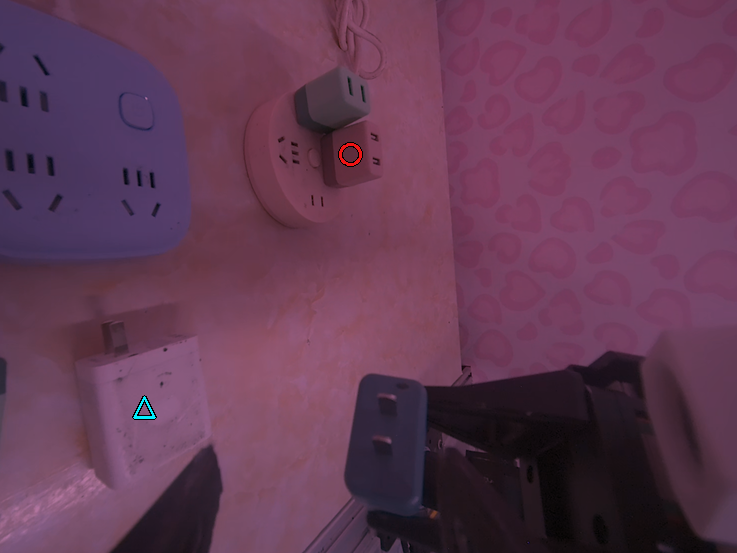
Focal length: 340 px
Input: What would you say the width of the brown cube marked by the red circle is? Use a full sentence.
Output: The real width of the brown cube marked by the red circle is roughly 5.0 cm.
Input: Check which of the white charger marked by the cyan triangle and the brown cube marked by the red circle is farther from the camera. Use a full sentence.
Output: In this photo, of the white charger marked by the cyan triangle and the brown cube marked by the red circle, the more distant one is the brown cube.
